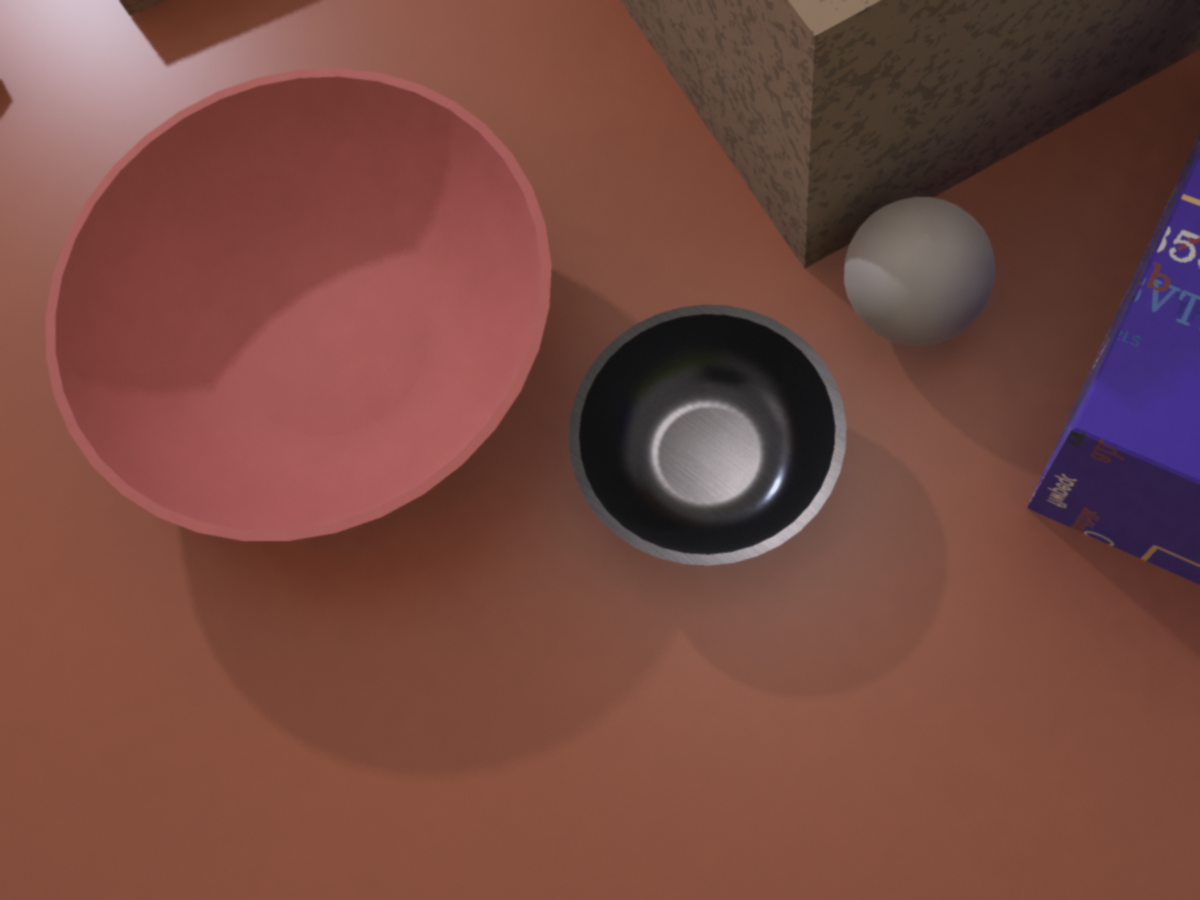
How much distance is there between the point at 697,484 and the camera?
419mm

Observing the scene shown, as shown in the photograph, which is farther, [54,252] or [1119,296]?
[54,252]

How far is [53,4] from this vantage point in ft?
1.671

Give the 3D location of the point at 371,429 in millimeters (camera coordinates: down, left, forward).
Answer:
(-6, 70, 436)

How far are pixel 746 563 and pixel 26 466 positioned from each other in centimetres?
22.8

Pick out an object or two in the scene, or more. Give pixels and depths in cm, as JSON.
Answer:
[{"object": "ball", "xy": [919, 271], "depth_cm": 39.3}]

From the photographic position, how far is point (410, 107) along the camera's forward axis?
0.434m

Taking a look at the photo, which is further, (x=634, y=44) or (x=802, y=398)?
(x=634, y=44)

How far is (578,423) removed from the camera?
0.407 m

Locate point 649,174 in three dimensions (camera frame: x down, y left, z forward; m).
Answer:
(-0.089, -0.016, 0.459)

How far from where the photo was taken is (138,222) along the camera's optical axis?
0.441m

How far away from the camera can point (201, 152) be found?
444 mm

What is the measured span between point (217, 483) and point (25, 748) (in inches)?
3.77

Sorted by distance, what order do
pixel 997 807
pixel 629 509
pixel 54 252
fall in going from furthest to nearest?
pixel 54 252
pixel 629 509
pixel 997 807

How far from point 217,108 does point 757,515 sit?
20.6 cm

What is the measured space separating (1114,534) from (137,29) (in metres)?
0.365

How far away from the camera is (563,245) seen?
0.454 metres

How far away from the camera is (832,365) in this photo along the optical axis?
0.430 metres
